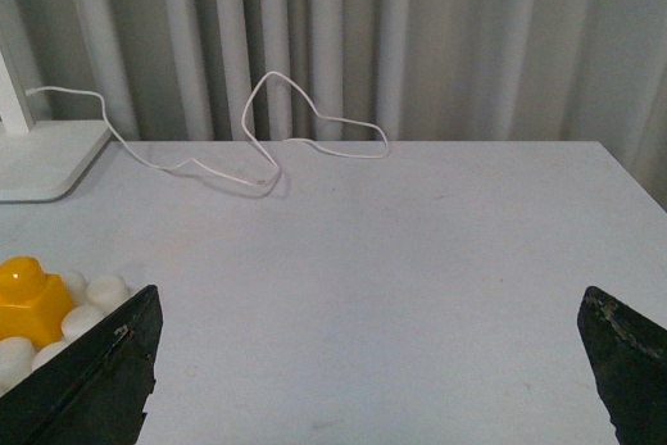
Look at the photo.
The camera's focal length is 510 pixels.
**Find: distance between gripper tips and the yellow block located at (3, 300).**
27.8 cm

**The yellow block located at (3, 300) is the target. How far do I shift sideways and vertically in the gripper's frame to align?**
19.3 cm to the left, 13.7 cm down

